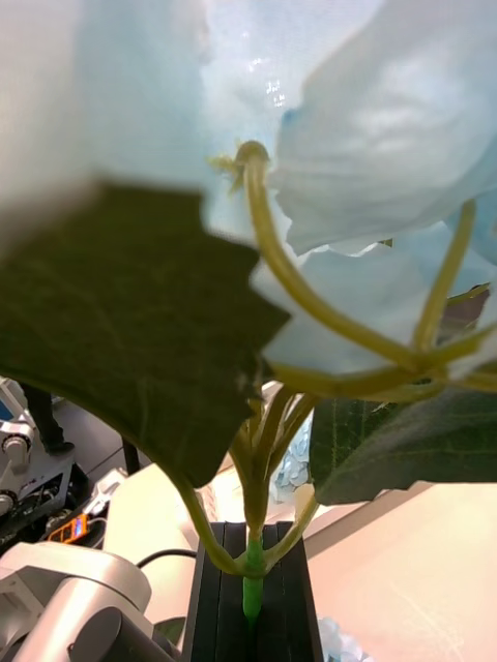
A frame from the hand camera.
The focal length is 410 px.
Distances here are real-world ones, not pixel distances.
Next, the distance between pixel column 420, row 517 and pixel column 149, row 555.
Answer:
44.1 cm
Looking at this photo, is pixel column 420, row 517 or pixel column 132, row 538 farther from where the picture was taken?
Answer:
pixel column 132, row 538
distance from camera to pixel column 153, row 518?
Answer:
76.3 cm
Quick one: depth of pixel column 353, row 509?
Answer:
56.9 cm
